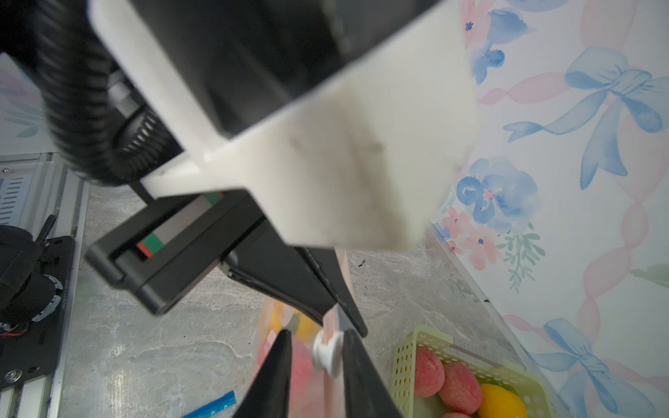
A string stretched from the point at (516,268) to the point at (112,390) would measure 70.1 centimetres.
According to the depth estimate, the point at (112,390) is 30.9 centimetres from the camera.
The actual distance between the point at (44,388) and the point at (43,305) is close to 9.9 centimetres.
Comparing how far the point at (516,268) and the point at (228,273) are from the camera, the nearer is the point at (228,273).
